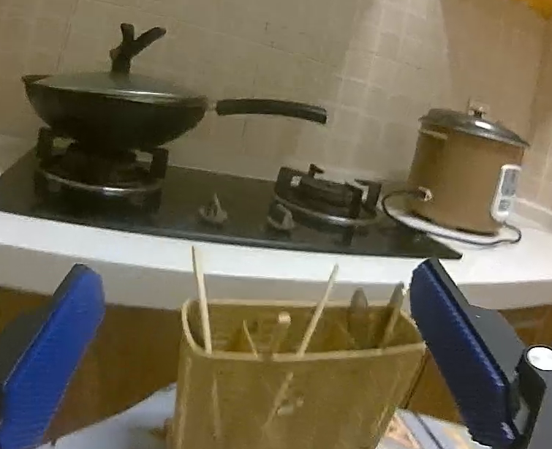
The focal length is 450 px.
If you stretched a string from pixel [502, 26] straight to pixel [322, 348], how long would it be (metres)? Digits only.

1.267

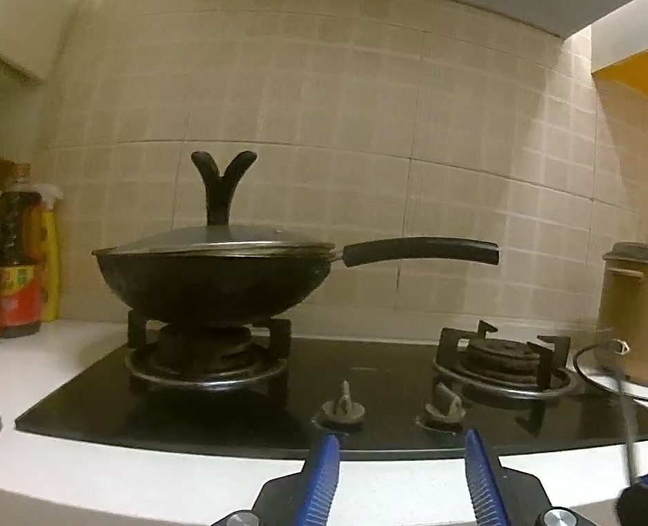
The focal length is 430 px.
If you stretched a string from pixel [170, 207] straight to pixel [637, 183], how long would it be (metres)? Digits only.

1.074

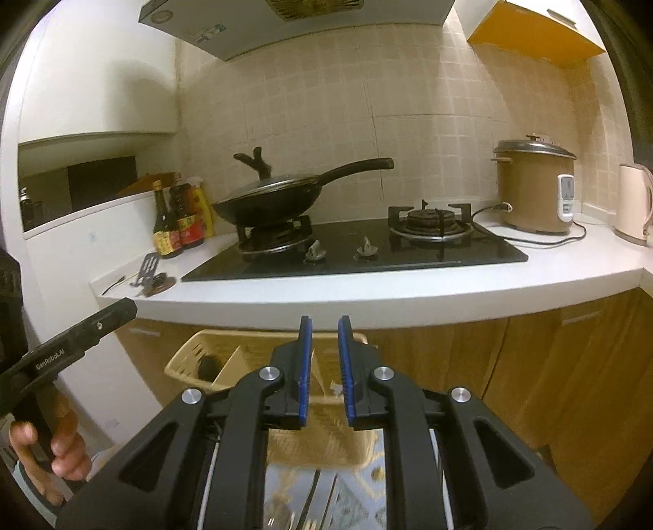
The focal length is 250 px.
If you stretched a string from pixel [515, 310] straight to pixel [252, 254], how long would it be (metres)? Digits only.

0.569

